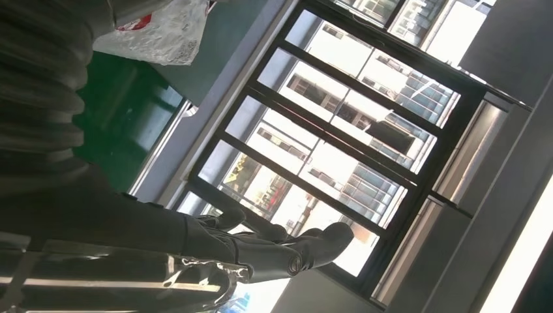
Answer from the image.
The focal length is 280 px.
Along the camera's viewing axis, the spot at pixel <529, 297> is 92.5 centimetres out.
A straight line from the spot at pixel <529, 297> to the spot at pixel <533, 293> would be 2.0 centimetres long.
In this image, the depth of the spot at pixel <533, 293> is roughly 92.5 centimetres.
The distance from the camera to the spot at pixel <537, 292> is 92.5 centimetres.
